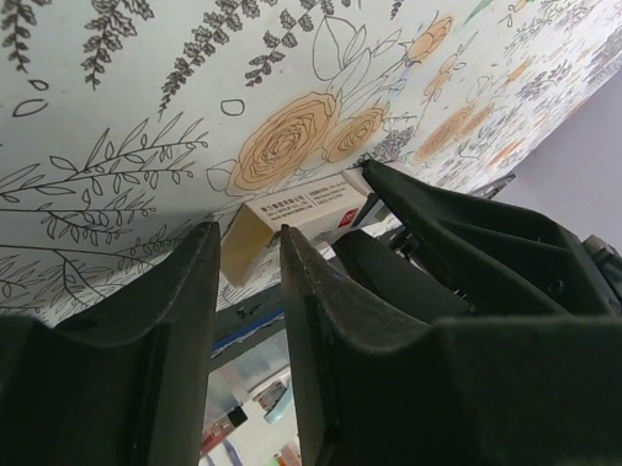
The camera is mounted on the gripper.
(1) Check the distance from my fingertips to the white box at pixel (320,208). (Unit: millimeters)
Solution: 32 millimeters
